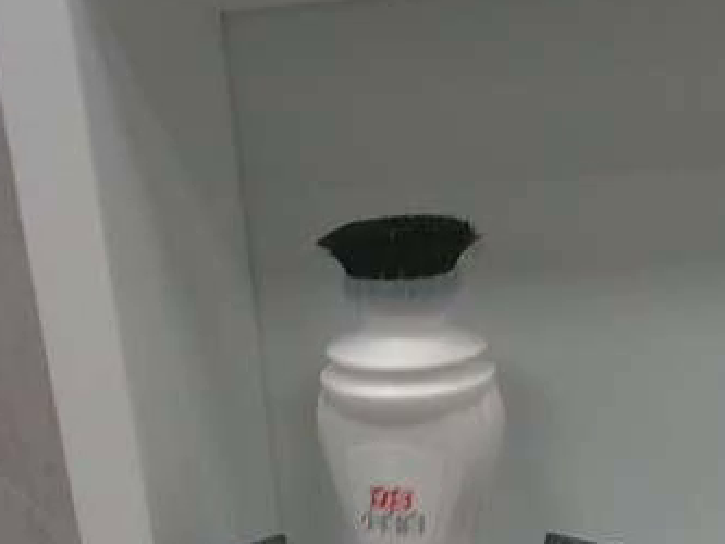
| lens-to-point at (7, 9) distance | 0.161 m. |
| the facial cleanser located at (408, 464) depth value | 0.188 m. |
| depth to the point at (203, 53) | 0.228 m. |
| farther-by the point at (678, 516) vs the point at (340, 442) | 0.059 m. |
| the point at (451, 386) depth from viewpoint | 0.188 m. |
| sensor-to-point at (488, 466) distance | 0.195 m. |
